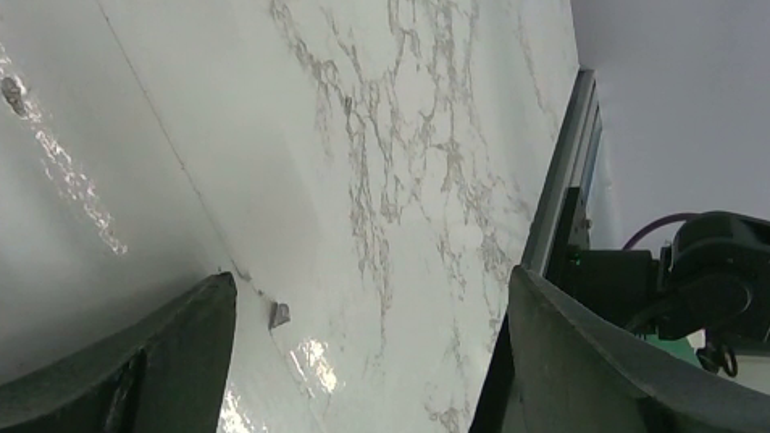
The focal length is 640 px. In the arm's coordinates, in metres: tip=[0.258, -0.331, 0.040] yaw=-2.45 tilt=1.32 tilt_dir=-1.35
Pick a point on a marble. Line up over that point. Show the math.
Marble: pixel (167, 52)
Spot straight below the gripper: (255, 291)
Offset right in the picture ≈ -0.037 m
Offset up in the picture ≈ 0.051 m
Picture right, in the arm's axes = (cos(yaw), sin(yaw)) = (cos(-2.45), sin(-2.45)) = (-0.770, -0.638)
Picture up, in the arm's axes = (-sin(yaw), cos(yaw)) = (0.638, -0.770)
Move = offset right × picture right + offset up × picture up = -0.037 × (-0.770, -0.638) + 0.051 × (0.638, -0.770) = (0.061, -0.016) m
Target = tip + move = (0.258, -0.331) + (0.061, -0.016) = (0.319, -0.347) m
Length of the move = √(0.061² + (-0.016)²) = 0.063 m
Lined up to begin with (within 0.02 m)? 0.063 ≥ 0.02, so no
